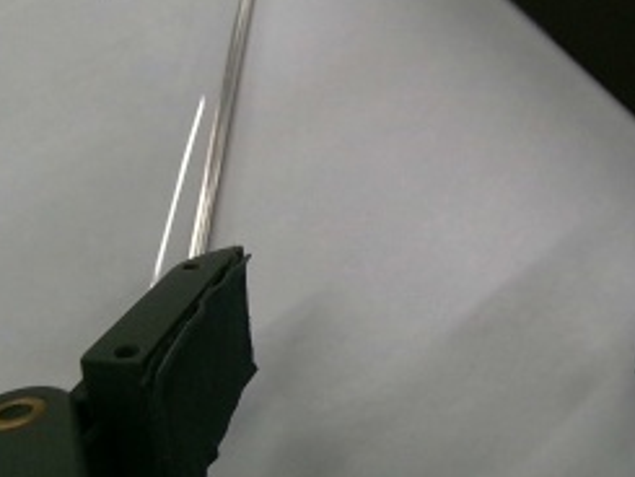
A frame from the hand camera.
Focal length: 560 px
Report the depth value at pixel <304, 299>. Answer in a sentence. The camera is 12.1 cm from pixel <304, 299>.
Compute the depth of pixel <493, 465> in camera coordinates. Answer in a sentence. Its depth is about 10.4 cm.
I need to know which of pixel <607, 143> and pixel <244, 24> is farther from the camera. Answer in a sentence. Pixel <244, 24> lies farther out.
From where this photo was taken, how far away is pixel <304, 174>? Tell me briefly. About 13.2 cm.
